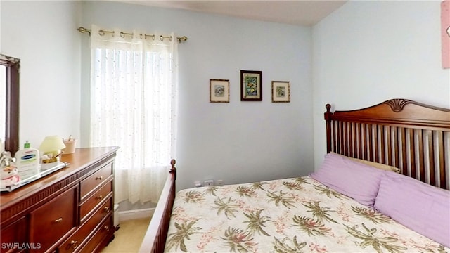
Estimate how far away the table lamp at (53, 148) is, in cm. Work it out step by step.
Endpoints: (52, 135), (52, 162)
True span ~ 20.1 cm
Apparent span = 162 - 135 = 27 px
Focal length ~ 200 px
Depth = focal length * true span / apparent span = 200 * 20.1 / 27 = 148.9 cm
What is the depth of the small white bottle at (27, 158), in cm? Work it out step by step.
Endpoints: (27, 140), (27, 178)
True span ~ 21.8 cm
Apparent span = 178 - 140 = 38 px
Depth = focal length * true span / apparent span = 200 * 21.8 / 38 = 114.7 cm
